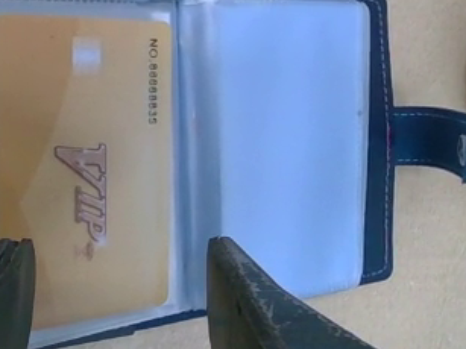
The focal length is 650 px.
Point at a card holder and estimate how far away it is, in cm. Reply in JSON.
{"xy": [287, 140], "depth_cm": 20.6}
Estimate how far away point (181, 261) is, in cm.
20.0
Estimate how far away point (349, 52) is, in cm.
21.3
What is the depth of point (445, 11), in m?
0.245
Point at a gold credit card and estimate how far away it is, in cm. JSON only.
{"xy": [82, 102], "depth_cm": 17.9}
